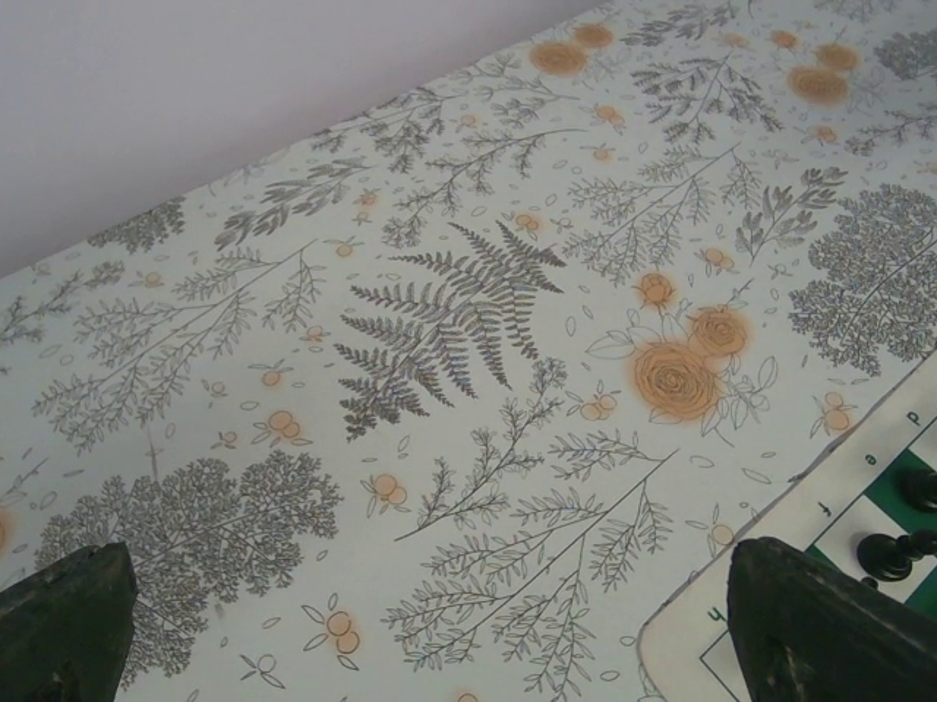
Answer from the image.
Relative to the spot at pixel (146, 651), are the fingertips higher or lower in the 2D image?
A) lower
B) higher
B)
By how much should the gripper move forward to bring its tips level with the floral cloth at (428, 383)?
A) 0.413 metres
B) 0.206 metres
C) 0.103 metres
B)
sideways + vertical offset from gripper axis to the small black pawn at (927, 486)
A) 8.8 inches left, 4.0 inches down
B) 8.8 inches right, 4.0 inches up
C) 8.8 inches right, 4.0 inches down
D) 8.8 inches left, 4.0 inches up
C)
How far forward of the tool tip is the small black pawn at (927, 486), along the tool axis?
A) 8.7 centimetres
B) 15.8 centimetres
B)
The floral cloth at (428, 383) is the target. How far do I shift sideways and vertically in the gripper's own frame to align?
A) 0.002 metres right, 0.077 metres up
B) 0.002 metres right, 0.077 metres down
B)
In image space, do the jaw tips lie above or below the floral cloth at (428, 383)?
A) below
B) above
A)
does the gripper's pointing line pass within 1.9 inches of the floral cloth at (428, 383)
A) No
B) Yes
A)
